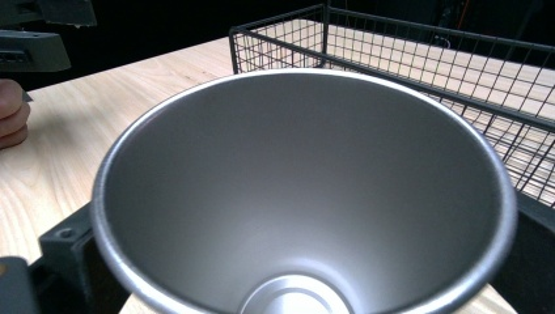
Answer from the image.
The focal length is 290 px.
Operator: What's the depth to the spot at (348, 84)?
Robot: Estimated at 0.09 m.
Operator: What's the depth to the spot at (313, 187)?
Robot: Estimated at 0.11 m.
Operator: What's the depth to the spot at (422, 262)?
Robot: Estimated at 0.08 m.
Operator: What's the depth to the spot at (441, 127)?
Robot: Estimated at 0.07 m.
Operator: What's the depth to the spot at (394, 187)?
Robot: Estimated at 0.09 m.
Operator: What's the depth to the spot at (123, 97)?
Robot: Estimated at 0.34 m.
